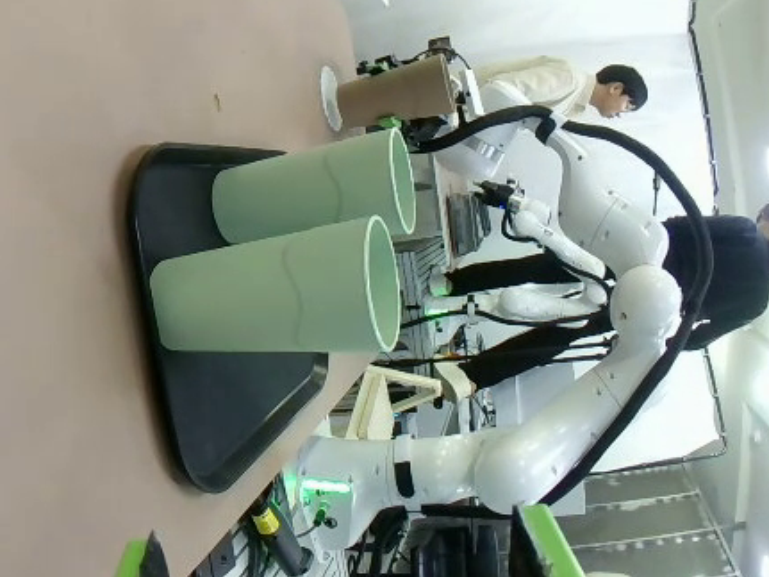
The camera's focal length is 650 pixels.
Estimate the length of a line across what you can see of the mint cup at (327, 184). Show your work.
Physical size: about 16.0 cm
Edge pixels: (214, 190), (413, 181)
Apparent size = sqrt((413 - 214)^2 + (190 - 181)^2) = 199 px
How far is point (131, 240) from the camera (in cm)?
41.0
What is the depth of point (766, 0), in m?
2.998
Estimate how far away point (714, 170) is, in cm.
382.7
